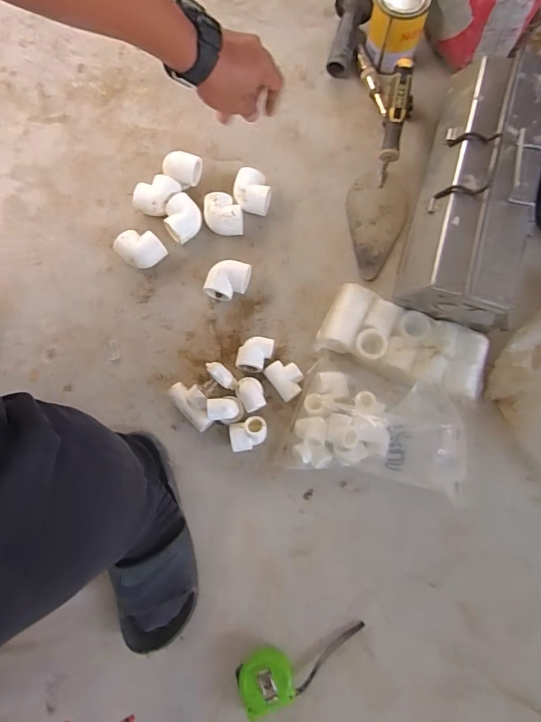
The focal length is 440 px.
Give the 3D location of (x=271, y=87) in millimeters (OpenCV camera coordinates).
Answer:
(1, -315, 507)

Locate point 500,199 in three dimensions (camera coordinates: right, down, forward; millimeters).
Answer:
(295, -208, 565)

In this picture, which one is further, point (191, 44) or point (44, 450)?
point (191, 44)

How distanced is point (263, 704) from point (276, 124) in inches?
32.72

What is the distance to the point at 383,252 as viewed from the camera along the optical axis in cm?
67.8

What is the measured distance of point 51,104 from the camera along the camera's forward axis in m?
0.737

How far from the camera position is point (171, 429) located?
2.063 feet

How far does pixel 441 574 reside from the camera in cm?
58.1

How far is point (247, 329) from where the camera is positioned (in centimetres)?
66.0

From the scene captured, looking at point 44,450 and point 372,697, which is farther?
point 372,697

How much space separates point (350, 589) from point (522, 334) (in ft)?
1.401

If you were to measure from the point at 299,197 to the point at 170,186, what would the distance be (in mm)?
200

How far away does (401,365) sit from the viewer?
60.6cm

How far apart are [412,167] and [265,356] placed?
392 mm

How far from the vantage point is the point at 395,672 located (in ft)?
1.845

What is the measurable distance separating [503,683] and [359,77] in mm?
925

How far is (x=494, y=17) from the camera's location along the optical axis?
2.217ft

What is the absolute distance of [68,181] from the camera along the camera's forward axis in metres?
0.706

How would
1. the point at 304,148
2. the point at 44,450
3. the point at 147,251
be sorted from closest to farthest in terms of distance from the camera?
1. the point at 44,450
2. the point at 147,251
3. the point at 304,148

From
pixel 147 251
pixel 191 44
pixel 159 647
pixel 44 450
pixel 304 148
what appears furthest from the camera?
pixel 304 148

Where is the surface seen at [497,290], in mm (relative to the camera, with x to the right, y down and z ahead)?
(271, -85, 526)

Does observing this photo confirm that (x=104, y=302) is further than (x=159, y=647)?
Yes

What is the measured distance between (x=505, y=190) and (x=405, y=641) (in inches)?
23.54
